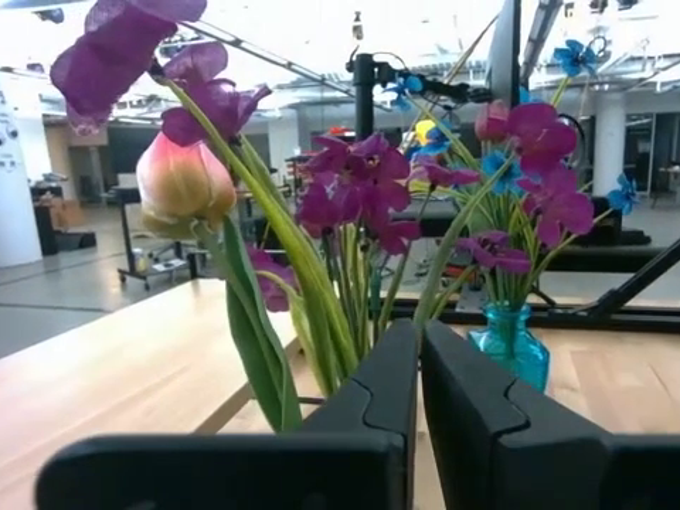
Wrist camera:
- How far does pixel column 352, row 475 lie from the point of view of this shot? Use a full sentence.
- Pixel column 352, row 475 lies at roughly 3.5 cm from the camera.
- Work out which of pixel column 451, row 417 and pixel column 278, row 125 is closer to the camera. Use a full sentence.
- Of pixel column 451, row 417 and pixel column 278, row 125, the one in front from the camera's view is pixel column 451, row 417.
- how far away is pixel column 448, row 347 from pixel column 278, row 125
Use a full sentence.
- The distance separating pixel column 278, row 125 and pixel column 448, row 347 is roughly 445.2 cm.
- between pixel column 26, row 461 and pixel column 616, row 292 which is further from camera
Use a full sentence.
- Looking at pixel column 26, row 461 and pixel column 616, row 292, the one further back is pixel column 616, row 292.
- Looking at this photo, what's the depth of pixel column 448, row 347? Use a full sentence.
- Looking through the camera, pixel column 448, row 347 is about 8.7 cm away.
